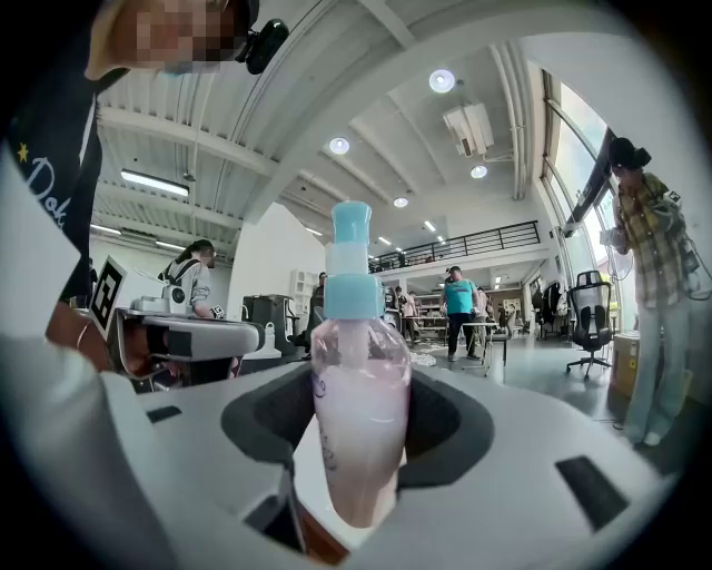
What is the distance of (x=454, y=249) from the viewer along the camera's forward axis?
5586 mm

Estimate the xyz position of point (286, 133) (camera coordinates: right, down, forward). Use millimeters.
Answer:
(-722, -1559, 1342)

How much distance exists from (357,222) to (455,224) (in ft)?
22.73

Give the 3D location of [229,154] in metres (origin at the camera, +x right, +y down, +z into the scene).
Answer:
(-1.358, -1.381, 1.294)

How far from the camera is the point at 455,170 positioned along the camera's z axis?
472.9 cm

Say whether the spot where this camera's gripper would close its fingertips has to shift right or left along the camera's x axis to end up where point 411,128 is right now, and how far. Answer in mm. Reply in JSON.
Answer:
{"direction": "right", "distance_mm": 1572}

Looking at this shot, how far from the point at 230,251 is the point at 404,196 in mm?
6726

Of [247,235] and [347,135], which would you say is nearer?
[247,235]

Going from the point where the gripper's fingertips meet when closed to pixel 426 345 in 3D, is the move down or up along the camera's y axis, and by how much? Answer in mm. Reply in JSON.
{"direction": "down", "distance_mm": 1546}

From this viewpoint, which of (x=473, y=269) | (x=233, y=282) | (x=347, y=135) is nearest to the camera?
(x=233, y=282)

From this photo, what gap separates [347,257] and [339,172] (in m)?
6.75

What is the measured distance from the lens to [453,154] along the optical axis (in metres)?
4.10

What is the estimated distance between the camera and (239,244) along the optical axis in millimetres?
2619

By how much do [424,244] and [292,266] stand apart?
5.29 meters

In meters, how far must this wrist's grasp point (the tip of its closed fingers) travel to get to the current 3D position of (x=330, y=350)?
0.04

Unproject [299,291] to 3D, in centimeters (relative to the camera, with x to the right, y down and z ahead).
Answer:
(-139.6, 23.3, 409.8)

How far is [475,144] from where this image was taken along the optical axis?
308.2 cm

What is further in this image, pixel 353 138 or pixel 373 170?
pixel 373 170

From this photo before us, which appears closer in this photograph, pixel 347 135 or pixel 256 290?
pixel 256 290

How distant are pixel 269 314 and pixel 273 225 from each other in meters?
2.37

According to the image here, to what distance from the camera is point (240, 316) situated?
255.3cm

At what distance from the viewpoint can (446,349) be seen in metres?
3.31

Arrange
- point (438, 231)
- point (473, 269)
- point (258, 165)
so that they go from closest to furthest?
point (258, 165), point (473, 269), point (438, 231)

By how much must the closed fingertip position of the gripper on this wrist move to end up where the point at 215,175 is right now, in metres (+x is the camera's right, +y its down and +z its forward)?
(-1.972, -1.558, 1.611)

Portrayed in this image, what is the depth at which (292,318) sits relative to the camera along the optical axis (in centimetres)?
199.7

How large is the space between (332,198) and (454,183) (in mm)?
4978

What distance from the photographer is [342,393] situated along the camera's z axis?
0.07 meters
